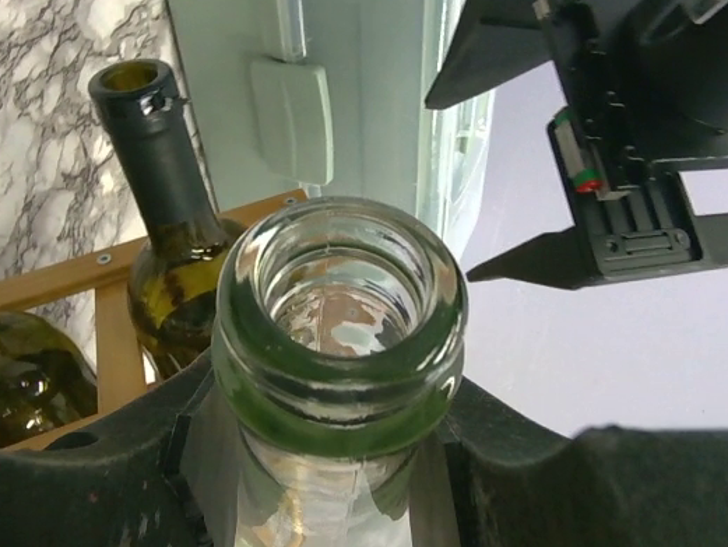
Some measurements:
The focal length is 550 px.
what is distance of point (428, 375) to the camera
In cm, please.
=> 8.9 cm.
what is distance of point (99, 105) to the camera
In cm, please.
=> 18.0 cm.
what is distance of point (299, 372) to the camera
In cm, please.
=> 8.6 cm.
